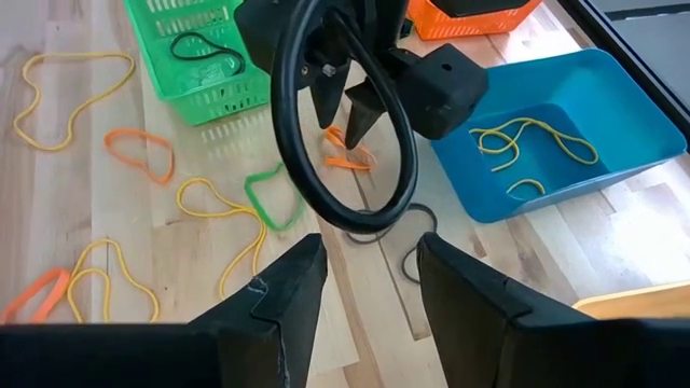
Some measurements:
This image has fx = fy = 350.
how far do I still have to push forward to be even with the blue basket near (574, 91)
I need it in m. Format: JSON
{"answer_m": 0.284}
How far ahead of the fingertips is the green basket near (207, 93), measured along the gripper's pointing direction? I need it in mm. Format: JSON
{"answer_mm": 208}
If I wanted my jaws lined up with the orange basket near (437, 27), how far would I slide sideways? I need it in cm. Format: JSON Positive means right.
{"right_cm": 9.5}
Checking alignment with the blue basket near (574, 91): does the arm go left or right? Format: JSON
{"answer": "right"}
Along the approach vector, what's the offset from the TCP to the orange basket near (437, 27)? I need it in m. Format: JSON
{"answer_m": 0.340}
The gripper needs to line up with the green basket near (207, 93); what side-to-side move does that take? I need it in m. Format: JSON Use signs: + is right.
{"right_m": -0.125}
